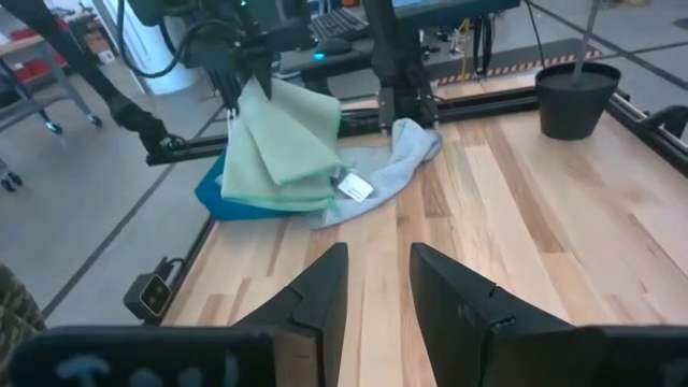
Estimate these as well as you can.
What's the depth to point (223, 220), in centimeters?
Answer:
61.8 centimeters.
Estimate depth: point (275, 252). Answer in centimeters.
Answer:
52.8 centimeters.
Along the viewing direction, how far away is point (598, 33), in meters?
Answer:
3.174 meters.
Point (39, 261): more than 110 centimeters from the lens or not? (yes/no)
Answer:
Yes.
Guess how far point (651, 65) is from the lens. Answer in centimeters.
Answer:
249.8 centimeters.
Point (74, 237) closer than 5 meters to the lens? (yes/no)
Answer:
Yes.
